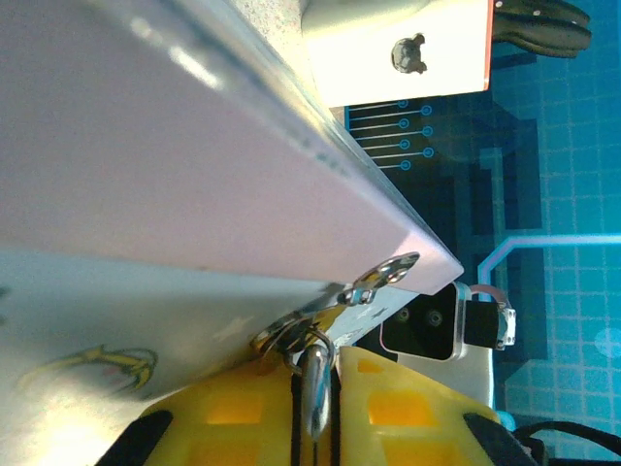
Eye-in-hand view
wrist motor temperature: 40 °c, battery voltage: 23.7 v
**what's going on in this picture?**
yellow gripper fingers are up close to a pale container with a shiny metal clasp, with a few other items on a blue gridded surface.

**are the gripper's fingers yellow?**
yes, they're yellow

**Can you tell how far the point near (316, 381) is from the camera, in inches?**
2.6 inches

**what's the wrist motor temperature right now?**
the wrist motor is at 40 °c.

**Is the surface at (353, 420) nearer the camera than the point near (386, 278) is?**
yes

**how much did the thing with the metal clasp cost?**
i can't tell what it cost from a photo.

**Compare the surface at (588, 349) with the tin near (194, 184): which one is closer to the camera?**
the tin near (194, 184)

